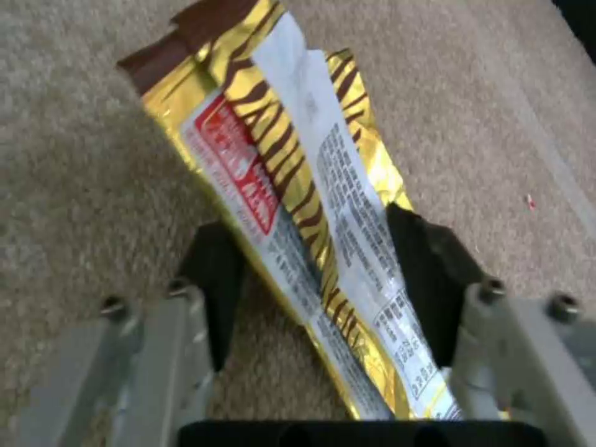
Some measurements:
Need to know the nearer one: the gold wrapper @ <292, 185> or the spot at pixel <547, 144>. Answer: gold wrapper @ <292, 185>
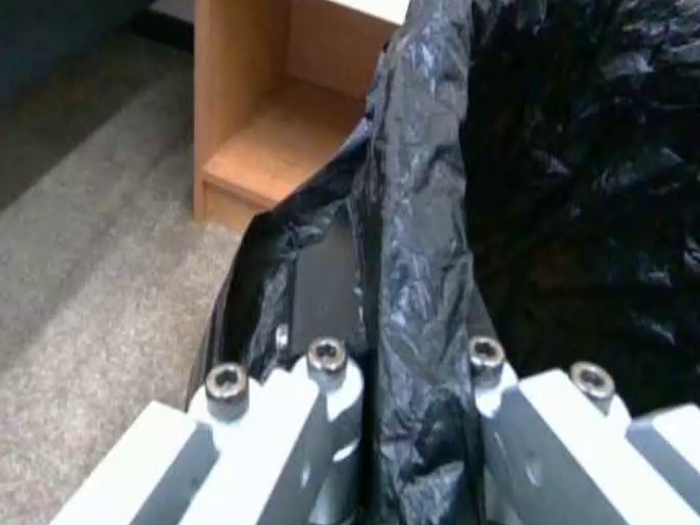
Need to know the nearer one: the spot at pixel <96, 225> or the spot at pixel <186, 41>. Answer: spot at pixel <96, 225>
